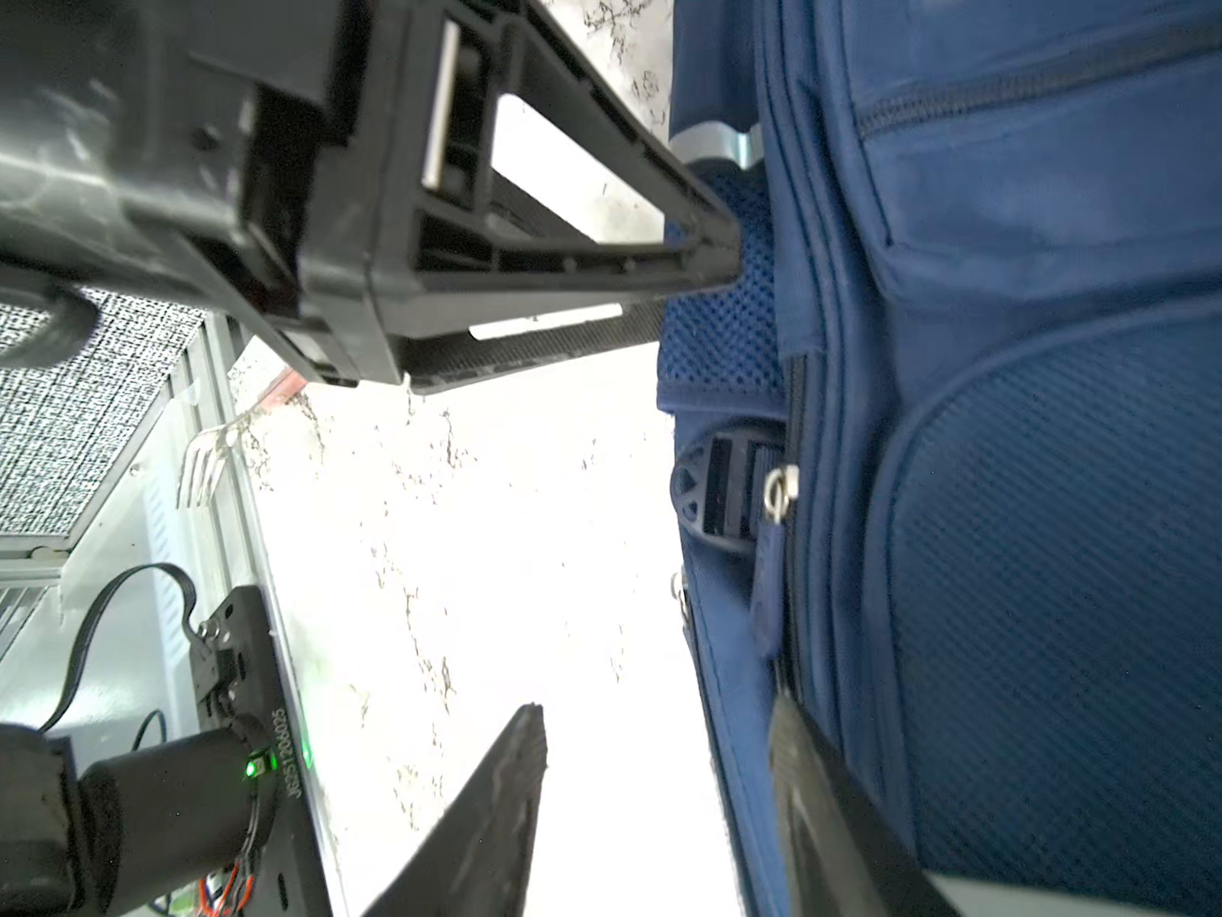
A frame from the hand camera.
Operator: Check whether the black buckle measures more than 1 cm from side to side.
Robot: yes
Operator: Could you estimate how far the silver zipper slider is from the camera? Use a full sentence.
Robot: The z-distance from the camera to the silver zipper slider is 13.0 cm.
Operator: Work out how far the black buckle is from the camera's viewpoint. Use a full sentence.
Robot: The camera sees the black buckle at a depth of 14.1 cm.
